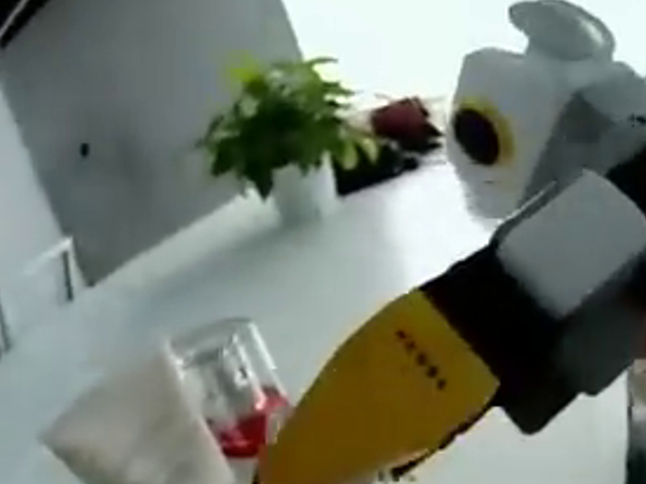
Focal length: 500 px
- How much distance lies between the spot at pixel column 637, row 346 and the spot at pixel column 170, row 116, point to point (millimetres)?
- 2825 millimetres.
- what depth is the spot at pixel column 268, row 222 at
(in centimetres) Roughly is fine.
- 116 centimetres.
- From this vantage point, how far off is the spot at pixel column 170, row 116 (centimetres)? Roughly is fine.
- 267 centimetres.
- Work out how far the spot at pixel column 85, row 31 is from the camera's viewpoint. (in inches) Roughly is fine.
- 103 inches.
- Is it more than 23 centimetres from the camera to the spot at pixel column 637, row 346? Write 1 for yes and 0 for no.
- 0
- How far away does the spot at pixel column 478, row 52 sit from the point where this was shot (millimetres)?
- 164 millimetres.
